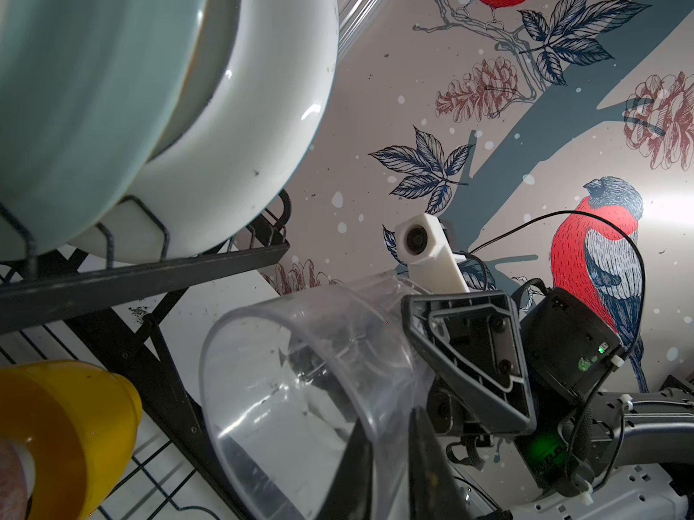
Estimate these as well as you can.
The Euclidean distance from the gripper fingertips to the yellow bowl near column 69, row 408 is 0.215 m.
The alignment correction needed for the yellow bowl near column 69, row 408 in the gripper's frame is 0.193 m to the left and 0.071 m down.
